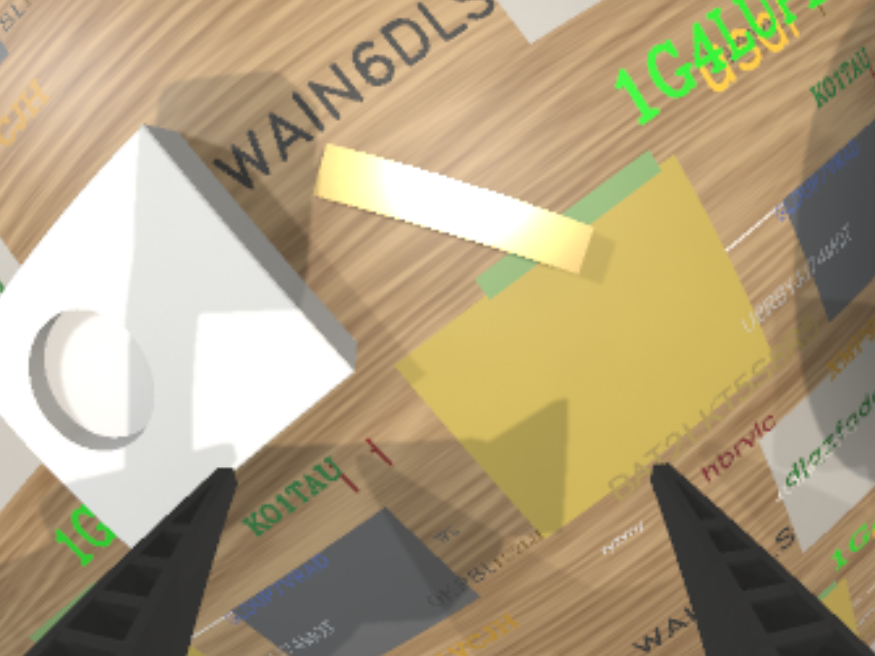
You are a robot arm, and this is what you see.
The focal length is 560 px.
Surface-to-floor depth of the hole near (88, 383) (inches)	0.3
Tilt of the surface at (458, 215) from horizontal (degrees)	0
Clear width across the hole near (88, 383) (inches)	1.4
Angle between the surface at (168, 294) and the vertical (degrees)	90
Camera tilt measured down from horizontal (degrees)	74
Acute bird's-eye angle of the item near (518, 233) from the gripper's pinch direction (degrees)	18
